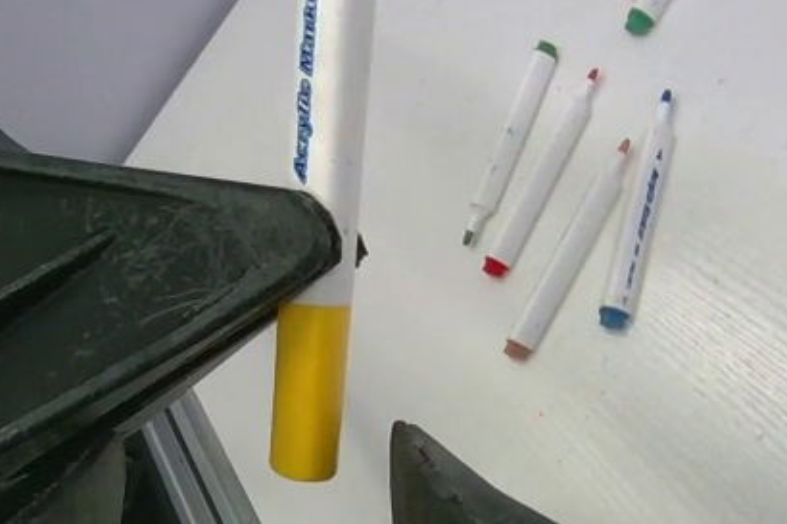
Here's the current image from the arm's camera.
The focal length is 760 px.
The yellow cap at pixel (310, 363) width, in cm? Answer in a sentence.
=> The estimated width of the yellow cap at pixel (310, 363) is 1.1 cm.
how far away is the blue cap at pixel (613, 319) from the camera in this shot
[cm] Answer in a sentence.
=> Looking through the camera, the blue cap at pixel (613, 319) is about 32.2 cm away.
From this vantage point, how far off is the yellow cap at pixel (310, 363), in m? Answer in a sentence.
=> Seen from the camera, the yellow cap at pixel (310, 363) lies at a depth of 0.124 m.
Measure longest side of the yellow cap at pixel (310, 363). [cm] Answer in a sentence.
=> The estimated length of the yellow cap at pixel (310, 363) is 2.9 cm.
